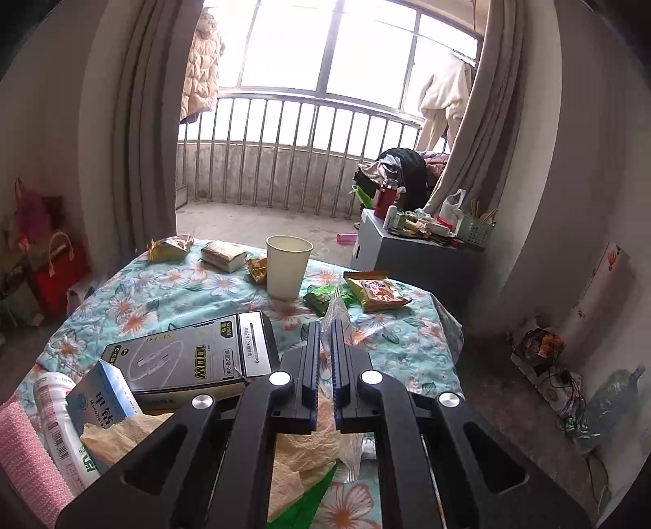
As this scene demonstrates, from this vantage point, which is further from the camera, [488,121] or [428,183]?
[428,183]

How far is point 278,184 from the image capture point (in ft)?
7.158

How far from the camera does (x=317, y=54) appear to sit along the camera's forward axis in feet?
5.431

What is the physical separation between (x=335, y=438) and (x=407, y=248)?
0.910 meters

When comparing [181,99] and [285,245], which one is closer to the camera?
[285,245]

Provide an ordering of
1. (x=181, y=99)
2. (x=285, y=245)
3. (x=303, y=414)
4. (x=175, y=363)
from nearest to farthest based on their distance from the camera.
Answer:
(x=303, y=414)
(x=175, y=363)
(x=285, y=245)
(x=181, y=99)

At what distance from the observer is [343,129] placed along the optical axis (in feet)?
6.310

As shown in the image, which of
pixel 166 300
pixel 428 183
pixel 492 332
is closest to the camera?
pixel 166 300

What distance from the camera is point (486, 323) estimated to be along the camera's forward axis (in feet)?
3.716

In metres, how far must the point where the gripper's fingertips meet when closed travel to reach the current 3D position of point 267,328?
0.128

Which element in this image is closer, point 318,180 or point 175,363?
point 175,363

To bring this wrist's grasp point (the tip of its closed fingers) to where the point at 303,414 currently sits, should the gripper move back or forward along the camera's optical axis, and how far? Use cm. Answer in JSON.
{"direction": "back", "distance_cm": 6.3}

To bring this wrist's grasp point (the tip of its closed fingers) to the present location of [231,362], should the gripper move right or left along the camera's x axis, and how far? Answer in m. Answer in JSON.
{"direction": "left", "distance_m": 0.081}

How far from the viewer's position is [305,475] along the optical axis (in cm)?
14.1

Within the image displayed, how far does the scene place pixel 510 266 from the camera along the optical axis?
968mm

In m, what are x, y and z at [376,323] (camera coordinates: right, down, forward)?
(0.080, 0.081, 0.364)

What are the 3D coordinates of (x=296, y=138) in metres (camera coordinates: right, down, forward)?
(-0.235, -1.139, 1.957)

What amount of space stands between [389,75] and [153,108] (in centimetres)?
204.0

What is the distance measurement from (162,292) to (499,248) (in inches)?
53.88

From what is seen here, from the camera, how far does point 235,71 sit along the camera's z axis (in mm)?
1619

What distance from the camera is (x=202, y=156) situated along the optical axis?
78.21 inches

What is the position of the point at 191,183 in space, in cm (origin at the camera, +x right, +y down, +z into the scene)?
(-129.0, -84.8, 211.6)

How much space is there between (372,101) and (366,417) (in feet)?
8.222

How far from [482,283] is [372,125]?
1591 mm

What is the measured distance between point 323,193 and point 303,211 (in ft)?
0.840

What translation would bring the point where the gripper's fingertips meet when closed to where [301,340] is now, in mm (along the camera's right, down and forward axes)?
(-29, 56, 190)

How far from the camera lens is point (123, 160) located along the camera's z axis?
891 millimetres
